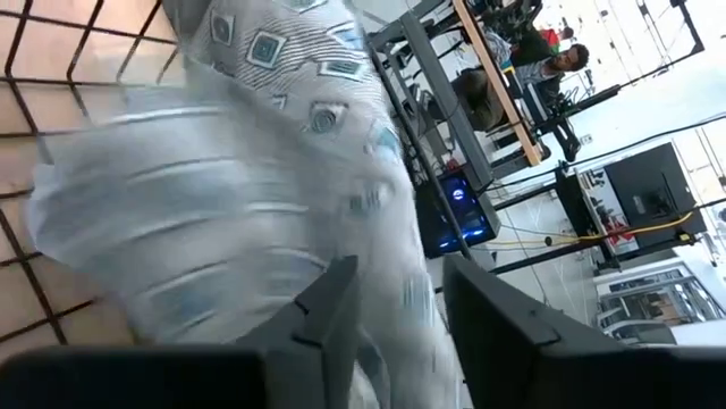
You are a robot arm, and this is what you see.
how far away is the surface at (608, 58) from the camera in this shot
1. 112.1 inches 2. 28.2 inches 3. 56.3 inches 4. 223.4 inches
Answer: 1. 112.1 inches
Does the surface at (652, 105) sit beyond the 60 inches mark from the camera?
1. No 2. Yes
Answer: 2. Yes
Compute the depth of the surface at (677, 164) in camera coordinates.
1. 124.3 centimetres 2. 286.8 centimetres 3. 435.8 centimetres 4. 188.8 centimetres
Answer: 4. 188.8 centimetres
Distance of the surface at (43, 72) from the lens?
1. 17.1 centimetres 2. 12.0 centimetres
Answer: 1. 17.1 centimetres
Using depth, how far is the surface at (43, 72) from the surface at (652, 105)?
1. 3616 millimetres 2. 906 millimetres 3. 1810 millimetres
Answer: 1. 3616 millimetres
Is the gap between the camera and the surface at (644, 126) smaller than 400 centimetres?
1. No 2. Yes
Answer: 2. Yes
